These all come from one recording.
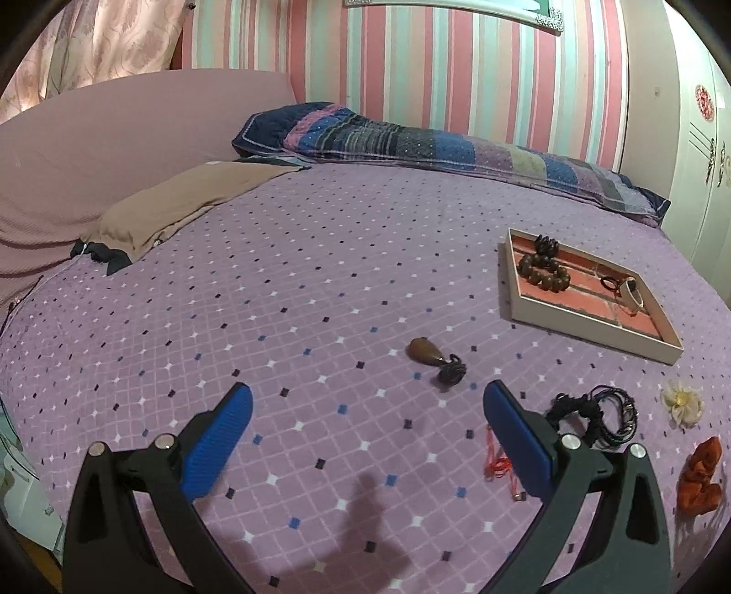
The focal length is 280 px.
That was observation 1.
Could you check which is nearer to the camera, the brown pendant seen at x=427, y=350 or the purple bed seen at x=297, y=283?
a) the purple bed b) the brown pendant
b
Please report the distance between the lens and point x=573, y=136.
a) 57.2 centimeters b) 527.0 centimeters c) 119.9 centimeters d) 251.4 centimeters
c
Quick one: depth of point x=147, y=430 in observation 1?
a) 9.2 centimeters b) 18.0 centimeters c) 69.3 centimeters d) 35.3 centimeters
b
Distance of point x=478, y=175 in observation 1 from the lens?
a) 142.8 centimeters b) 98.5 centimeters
b
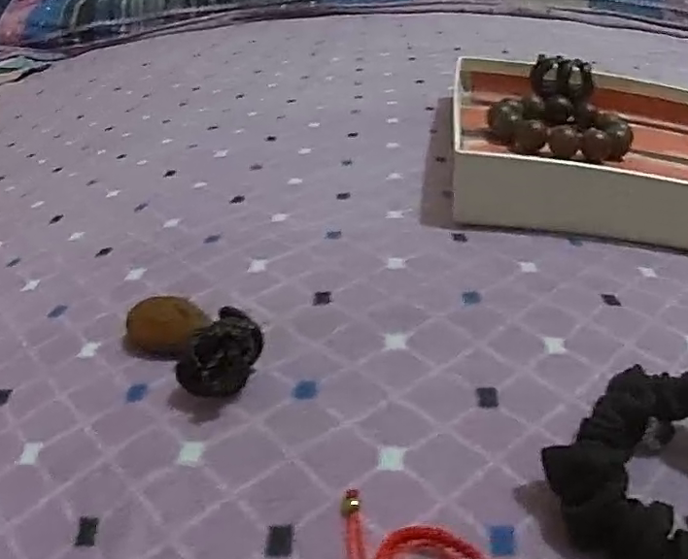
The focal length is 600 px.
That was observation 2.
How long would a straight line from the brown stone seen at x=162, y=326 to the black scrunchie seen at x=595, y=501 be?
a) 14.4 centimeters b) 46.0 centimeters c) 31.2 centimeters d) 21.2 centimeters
a
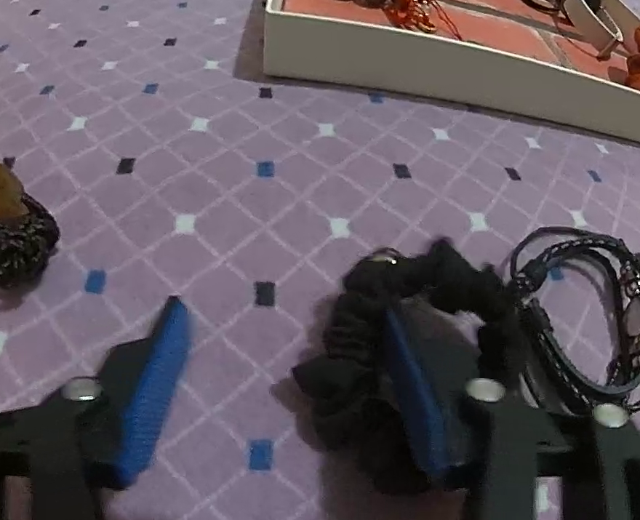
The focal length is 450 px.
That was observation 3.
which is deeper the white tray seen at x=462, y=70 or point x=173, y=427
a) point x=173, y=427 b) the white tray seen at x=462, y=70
b
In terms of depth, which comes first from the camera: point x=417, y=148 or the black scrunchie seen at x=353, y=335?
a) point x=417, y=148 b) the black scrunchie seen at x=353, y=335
b
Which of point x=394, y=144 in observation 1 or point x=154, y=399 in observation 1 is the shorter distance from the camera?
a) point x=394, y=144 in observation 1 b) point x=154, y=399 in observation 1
b
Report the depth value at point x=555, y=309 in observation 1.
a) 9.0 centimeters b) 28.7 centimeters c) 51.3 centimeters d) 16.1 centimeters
b
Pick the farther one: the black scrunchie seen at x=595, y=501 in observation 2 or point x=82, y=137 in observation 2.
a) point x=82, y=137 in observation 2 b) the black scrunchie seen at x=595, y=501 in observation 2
a
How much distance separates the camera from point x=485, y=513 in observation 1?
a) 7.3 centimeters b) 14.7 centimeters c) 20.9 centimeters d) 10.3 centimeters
b
